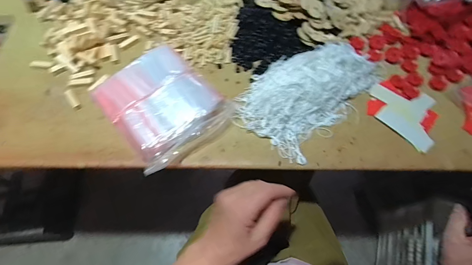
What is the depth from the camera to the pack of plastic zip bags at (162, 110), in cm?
45.0
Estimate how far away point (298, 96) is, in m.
0.422
